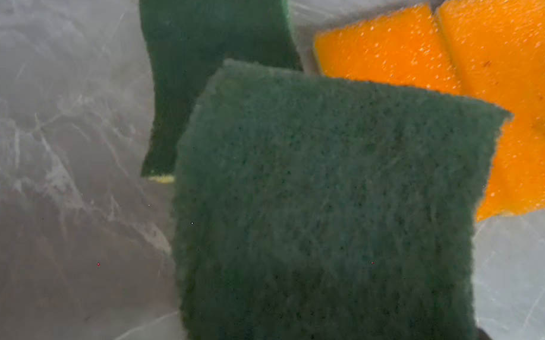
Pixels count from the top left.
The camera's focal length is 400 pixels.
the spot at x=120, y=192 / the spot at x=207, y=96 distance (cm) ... 15.2
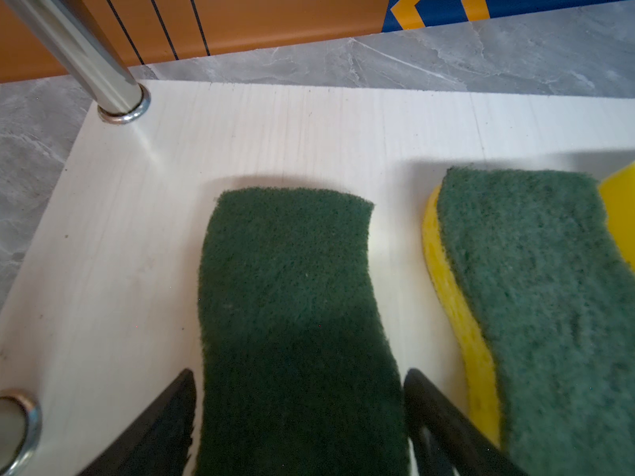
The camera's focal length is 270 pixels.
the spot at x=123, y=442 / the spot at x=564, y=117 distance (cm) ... 24.7
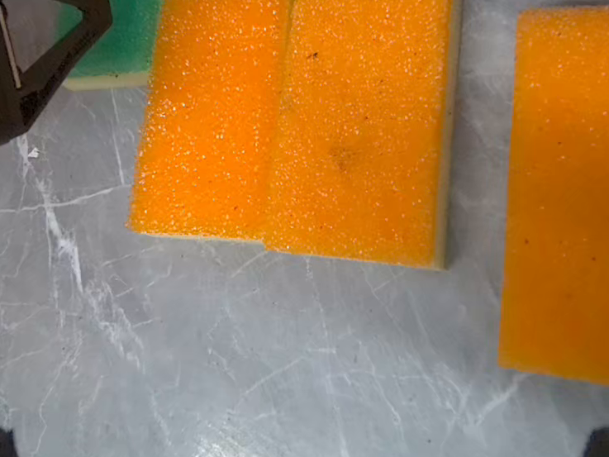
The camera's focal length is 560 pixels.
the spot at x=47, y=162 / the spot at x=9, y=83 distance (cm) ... 12.2
